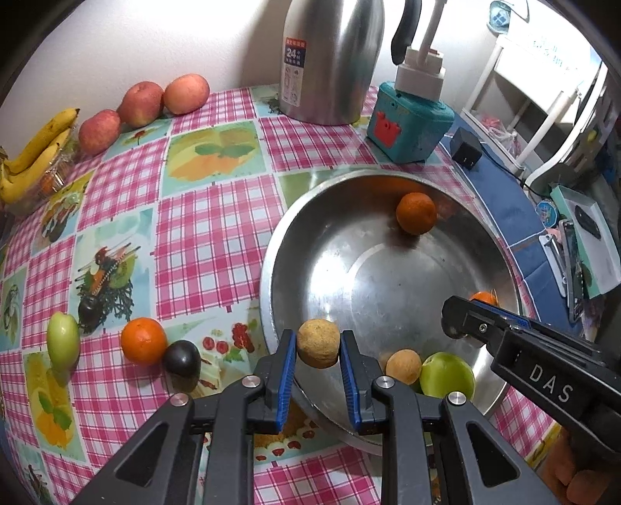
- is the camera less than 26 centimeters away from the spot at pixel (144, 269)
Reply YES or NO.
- YES
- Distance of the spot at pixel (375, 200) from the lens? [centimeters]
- Around 21.1 centimeters
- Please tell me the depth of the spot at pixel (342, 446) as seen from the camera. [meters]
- Around 0.137 meters
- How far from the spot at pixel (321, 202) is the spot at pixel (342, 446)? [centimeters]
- Around 18.6 centimeters
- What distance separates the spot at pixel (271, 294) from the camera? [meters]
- Around 0.144 meters
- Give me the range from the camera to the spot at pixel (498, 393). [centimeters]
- Around 13.2 centimeters
